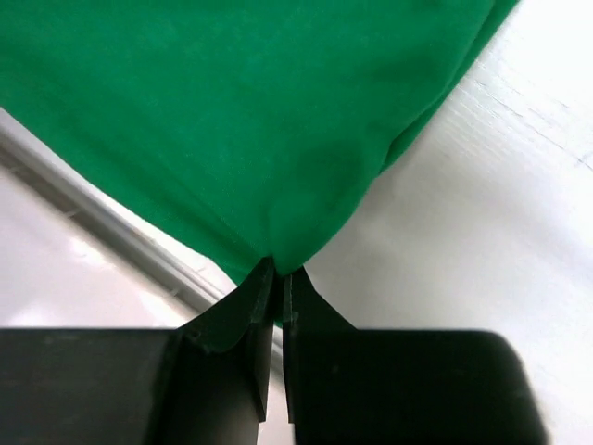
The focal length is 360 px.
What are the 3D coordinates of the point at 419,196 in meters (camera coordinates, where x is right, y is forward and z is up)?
(0.052, 0.154, 0.014)

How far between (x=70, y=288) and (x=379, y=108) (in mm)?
267

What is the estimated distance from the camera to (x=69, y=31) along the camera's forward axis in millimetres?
168

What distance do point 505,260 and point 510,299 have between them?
0.067ft

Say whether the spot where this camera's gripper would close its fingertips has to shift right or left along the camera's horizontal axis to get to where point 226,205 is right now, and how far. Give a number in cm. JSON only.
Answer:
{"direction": "left", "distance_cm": 2.7}

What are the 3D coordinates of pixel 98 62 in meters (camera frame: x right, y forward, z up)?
(-0.094, 0.170, 0.078)

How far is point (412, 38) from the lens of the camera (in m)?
0.120

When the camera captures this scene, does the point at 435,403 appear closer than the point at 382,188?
Yes

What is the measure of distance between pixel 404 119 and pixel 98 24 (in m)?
0.141

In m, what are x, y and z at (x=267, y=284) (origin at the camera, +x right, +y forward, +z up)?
(-0.009, 0.112, -0.017)

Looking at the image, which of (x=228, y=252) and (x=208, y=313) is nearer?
(x=208, y=313)

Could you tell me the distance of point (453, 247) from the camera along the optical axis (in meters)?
0.159

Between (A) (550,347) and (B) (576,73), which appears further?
(A) (550,347)

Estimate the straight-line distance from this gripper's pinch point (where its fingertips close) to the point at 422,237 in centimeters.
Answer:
6.5

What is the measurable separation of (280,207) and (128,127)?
8.9 cm

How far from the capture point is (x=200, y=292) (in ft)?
0.761

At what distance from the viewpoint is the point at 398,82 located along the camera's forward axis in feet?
0.420

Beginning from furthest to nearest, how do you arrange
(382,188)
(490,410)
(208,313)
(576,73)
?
(382,188), (576,73), (208,313), (490,410)

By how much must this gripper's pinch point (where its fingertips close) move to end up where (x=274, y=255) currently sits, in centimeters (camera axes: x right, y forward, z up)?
(-0.2, -1.0, 0.6)

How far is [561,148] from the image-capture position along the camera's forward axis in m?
0.129

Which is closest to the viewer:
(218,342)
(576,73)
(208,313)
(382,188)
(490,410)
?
(490,410)

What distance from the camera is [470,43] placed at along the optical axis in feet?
0.381

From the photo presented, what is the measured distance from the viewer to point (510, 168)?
137 millimetres

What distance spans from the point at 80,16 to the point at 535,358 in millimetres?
261

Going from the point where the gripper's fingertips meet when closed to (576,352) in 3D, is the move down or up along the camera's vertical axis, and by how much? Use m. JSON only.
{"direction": "down", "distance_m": 0.038}

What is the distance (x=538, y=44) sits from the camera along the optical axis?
0.389ft
